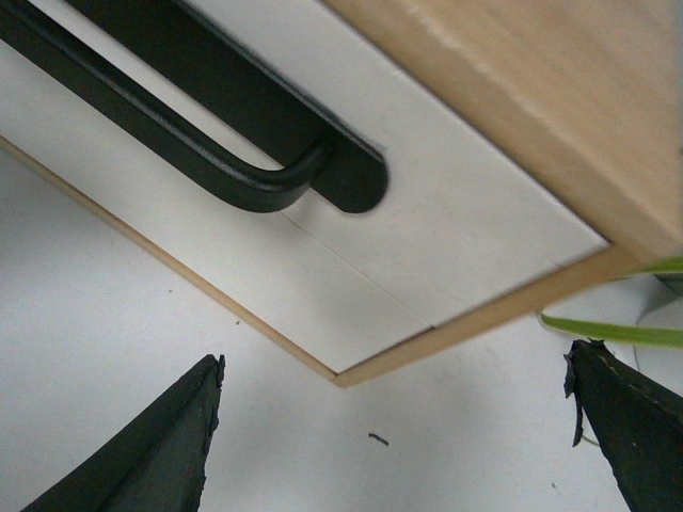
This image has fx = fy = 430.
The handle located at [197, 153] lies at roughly 11.1 centimetres from the camera.
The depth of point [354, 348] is 22.3 centimetres.
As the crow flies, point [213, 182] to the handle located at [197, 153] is 0.9 centimetres.
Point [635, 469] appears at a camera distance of 8.2 centimetres.
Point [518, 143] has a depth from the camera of 10.2 centimetres.
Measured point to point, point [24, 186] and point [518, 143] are 27.6 centimetres apart.
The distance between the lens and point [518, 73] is 10.2 centimetres.
